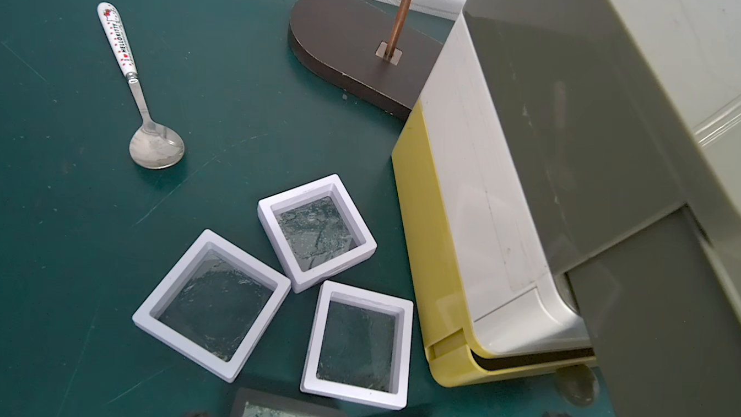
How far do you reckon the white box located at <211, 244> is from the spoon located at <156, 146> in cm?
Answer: about 8.6 centimeters
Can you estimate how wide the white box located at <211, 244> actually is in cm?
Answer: about 7.0 centimeters
